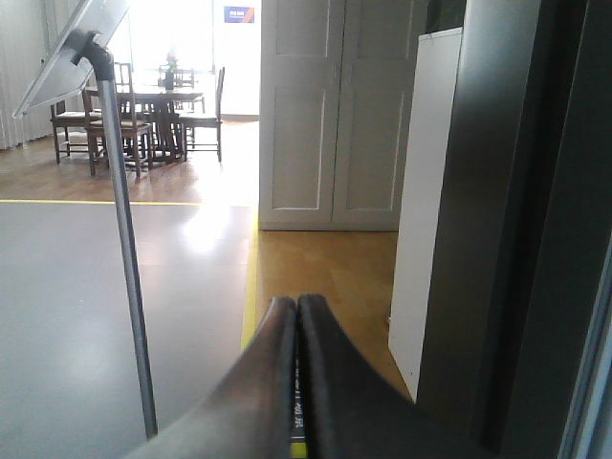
- distance from camera to the spot at pixel [388, 125]? Tell me briefly.
- About 261 centimetres from the camera.
- Quick one: depth of the metal stand at [129, 287]? Tell me briefly.
- Close to 85 centimetres.
- I need the actual distance from the metal stand at [129, 287] to the spot at pixel [212, 279], not the on-screen one. Tell me briefly.
- Straight line: 135 centimetres.
- What is the depth value of the spot at pixel [331, 328]? Tell me briefly.
- Somewhere near 9 centimetres.
